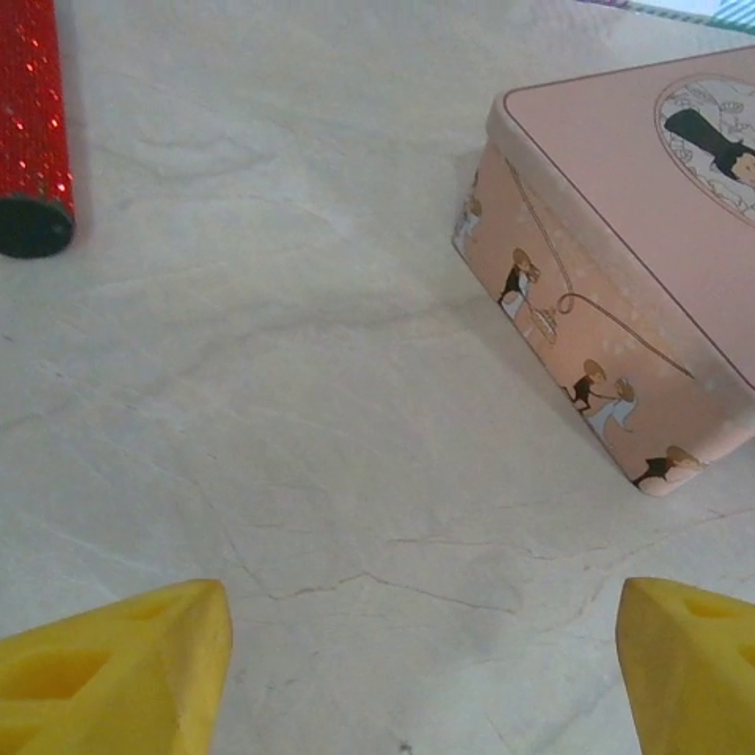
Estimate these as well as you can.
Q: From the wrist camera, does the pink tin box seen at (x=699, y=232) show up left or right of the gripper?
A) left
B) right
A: B
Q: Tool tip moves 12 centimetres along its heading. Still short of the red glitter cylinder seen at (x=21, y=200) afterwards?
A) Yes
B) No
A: A
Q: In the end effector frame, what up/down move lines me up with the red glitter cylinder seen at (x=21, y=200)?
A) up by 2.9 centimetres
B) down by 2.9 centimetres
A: A
